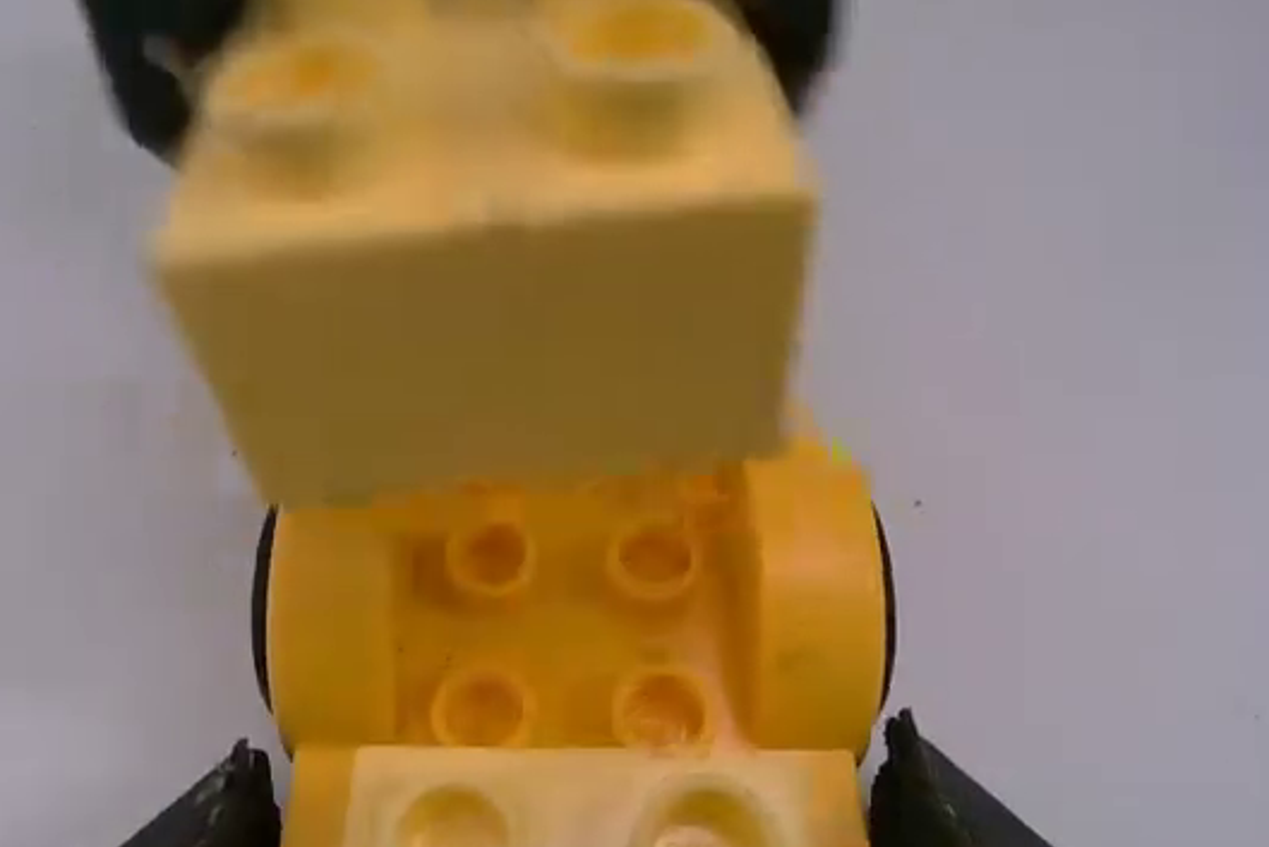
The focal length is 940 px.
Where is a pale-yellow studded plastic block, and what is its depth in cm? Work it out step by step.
Pixel: (490, 221)
Opposite edges: (162, 228), (804, 165)
Span in the image = √((804 - 162)² + (228 - 165)²) = 645 px
True span ≈ 3.2 cm
Distance = focal length · true span / span in the image = 940 · 3.2 / 645 = 4.7 cm
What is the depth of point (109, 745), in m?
0.11
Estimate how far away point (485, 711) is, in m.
0.08
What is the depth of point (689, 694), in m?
0.08
